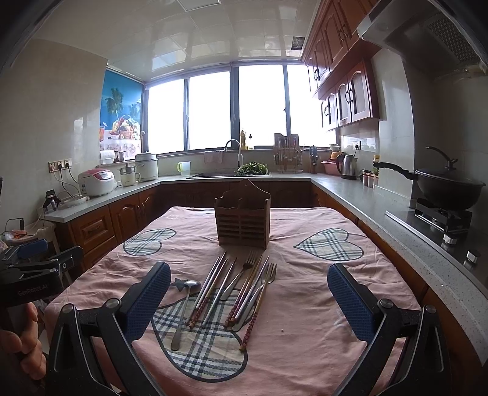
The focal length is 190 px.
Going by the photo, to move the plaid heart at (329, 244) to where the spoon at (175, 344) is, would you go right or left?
left

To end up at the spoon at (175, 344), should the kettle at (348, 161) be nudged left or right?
left

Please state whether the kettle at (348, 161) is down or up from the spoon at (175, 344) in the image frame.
up

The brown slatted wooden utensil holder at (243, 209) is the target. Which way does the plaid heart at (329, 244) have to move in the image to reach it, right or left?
left

